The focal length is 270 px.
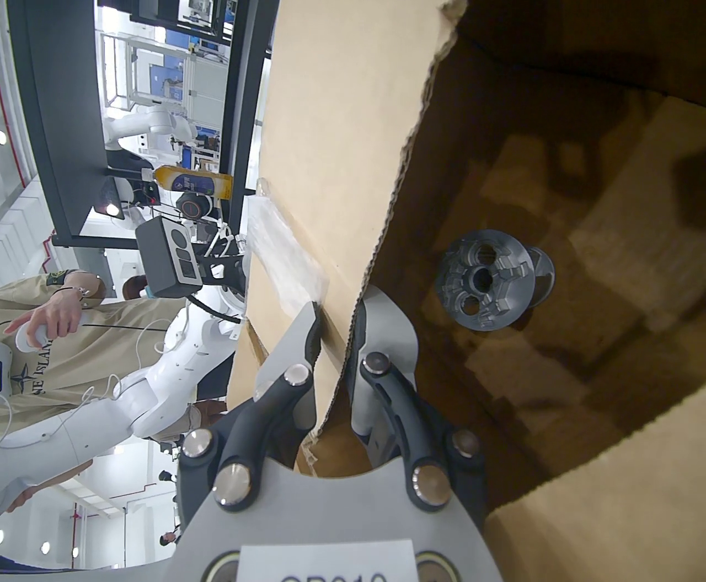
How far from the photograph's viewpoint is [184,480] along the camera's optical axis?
0.199ft

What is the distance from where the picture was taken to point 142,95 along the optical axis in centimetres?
282.5

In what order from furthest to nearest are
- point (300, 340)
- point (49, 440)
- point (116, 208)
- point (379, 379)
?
point (116, 208)
point (49, 440)
point (300, 340)
point (379, 379)

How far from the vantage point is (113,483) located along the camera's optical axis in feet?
12.33

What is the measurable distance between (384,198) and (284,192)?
0.07 metres

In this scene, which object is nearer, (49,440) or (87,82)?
(49,440)

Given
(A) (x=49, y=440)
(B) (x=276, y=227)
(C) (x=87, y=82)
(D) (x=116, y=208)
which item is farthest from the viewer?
(D) (x=116, y=208)

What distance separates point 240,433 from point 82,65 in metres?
0.85

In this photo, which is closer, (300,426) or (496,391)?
(300,426)

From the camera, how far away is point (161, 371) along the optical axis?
1.366 ft

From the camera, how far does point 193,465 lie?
0.06 metres

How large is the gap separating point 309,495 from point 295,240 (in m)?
0.11

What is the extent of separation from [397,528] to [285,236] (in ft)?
0.41

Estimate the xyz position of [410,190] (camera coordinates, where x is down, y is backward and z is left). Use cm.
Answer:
(-8.4, -20.4, -5.4)

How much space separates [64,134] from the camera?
0.46m

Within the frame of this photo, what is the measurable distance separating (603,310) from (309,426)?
184mm

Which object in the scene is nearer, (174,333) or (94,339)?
(174,333)

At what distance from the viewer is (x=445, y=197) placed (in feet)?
0.71

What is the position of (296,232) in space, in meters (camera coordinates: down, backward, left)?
(-0.033, -0.139, 0.024)

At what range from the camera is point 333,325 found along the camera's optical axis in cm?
11.5

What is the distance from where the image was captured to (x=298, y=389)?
81 mm

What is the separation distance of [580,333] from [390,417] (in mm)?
166

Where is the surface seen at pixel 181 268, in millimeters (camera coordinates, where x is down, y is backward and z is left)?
(-25, -226, 136)
